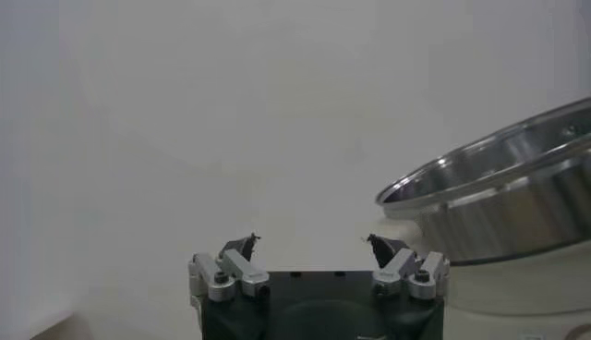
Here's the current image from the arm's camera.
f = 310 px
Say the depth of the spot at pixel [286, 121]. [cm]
The spot at pixel [286, 121] is at a depth of 65.7 cm.
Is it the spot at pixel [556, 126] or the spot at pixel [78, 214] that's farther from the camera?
Between the spot at pixel [556, 126] and the spot at pixel [78, 214], the one lying at greater depth is the spot at pixel [78, 214].
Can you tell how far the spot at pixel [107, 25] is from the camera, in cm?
The depth of the spot at pixel [107, 25] is 59.7 cm.
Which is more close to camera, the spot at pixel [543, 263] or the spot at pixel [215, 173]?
Between the spot at pixel [543, 263] and the spot at pixel [215, 173], the lens is nearest to the spot at pixel [543, 263].
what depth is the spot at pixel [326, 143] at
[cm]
The image puts the spot at pixel [326, 143] at a depth of 67.4 cm.
